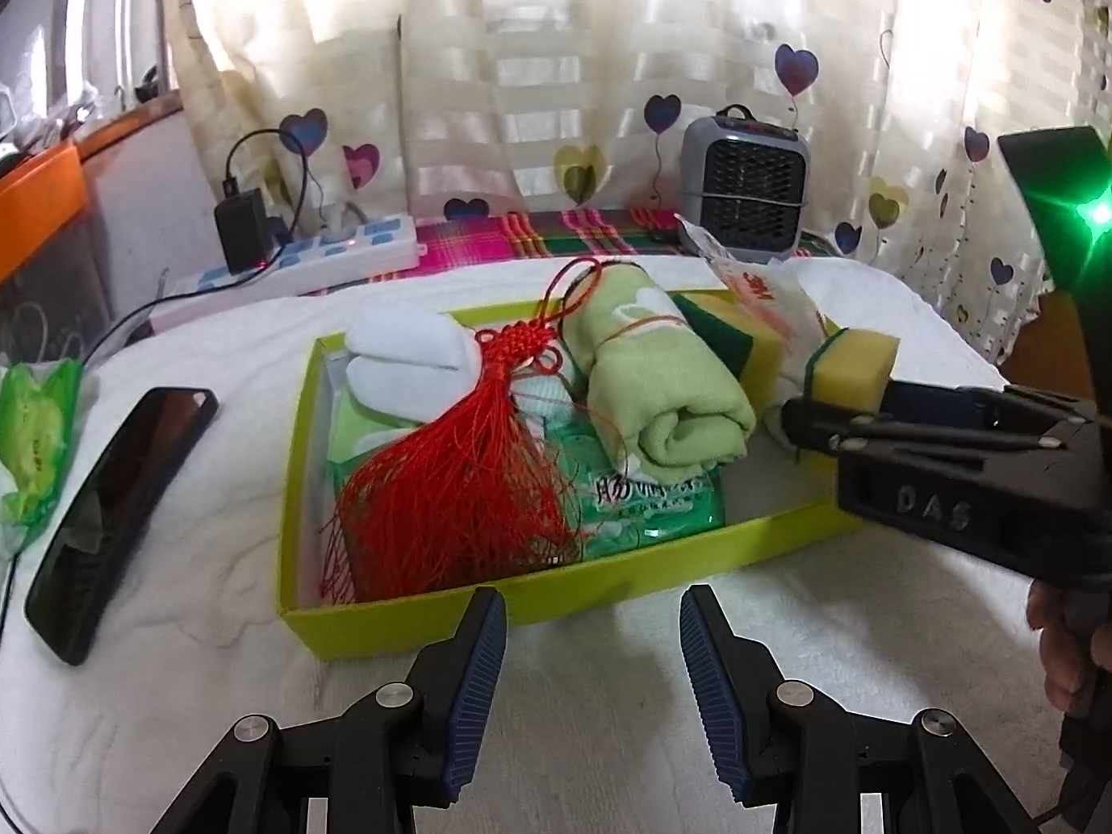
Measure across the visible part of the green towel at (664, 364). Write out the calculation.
Actual span ≈ 4.8 cm
Opposite edges: (587, 398), (707, 346)
Span in the image = √((707 - 587)² + (398 - 346)²) = 131 px
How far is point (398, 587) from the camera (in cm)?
13.5
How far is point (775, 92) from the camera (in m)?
0.41
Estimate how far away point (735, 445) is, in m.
0.17
